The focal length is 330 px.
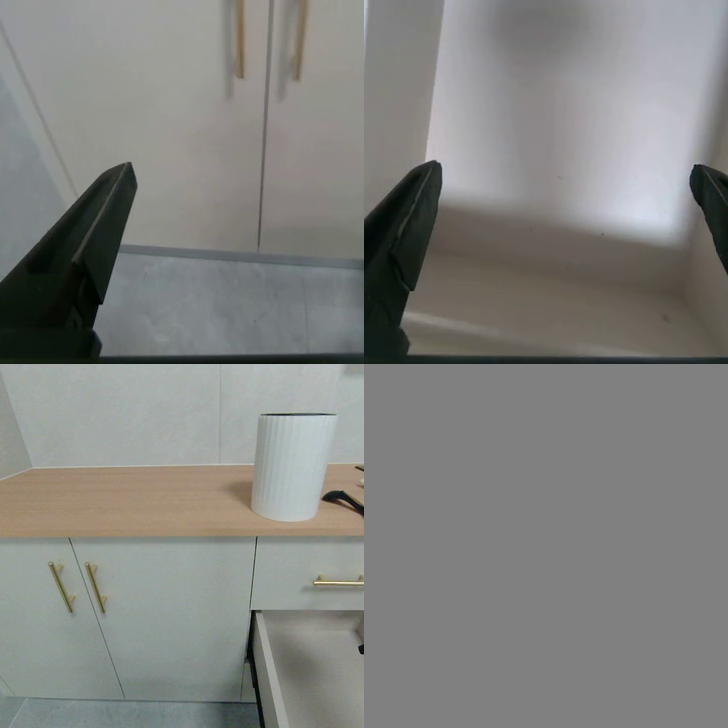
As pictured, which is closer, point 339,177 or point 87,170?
point 339,177

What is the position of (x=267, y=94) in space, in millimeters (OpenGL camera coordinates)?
(137, 140, -510)

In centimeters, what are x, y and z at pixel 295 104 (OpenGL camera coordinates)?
(18.4, 12.6, -50.8)

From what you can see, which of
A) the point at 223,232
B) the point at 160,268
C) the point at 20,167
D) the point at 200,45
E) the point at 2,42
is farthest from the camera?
the point at 160,268

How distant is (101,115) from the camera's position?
1.974 feet

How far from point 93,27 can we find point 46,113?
195 millimetres

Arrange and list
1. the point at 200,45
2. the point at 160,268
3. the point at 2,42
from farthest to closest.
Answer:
the point at 160,268, the point at 2,42, the point at 200,45

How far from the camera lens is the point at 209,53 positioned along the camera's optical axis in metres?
0.490

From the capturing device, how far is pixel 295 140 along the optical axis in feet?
1.799

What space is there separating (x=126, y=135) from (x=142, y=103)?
0.074 m

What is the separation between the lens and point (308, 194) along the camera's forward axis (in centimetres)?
61.9

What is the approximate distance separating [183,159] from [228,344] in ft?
1.397

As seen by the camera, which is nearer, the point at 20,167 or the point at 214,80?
the point at 214,80

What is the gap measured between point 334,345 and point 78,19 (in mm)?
785

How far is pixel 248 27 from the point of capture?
0.454 m

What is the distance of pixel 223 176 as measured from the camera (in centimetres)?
63.3

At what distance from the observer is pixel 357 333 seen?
0.669 metres

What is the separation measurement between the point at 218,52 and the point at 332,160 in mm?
277

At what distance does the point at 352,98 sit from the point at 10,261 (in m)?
0.653

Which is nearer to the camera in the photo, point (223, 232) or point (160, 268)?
point (223, 232)

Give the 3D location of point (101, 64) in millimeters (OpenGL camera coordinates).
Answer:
(-125, 186, -541)

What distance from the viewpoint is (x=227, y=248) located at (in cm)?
76.5

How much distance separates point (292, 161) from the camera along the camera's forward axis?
578 millimetres
